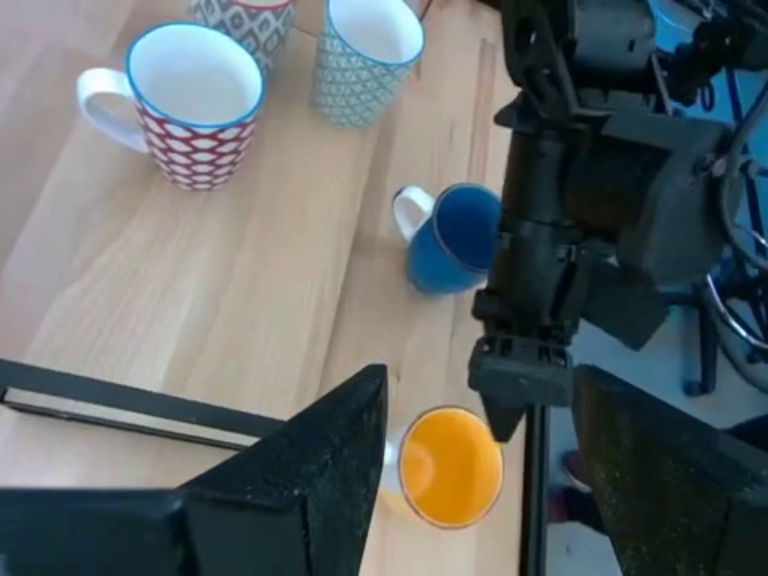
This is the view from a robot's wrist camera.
Operator: Calculate the end-effector-frame translation, excluding approach, that aligns the gripper with the patterned mug at (263,34). [centimetres]
Robot: 14.6 cm left and 11.0 cm up should do it.
Operator: How would you describe where the orange mug at (434,442) is, relative to the fingers, on all three gripper axes? [centimetres]
Robot: About 0.8 cm left, 19.2 cm down and 24.4 cm forward.
Operator: State the distance between the gripper fingertips and the blue mug at (448,232). [centimetres]
Robot: Distance is 38.6 cm.
Operator: Moving forward 71 cm along where it's aimed, does the hand stay short of the patterned mug at (263,34)? Return a boolean.
Robot: false
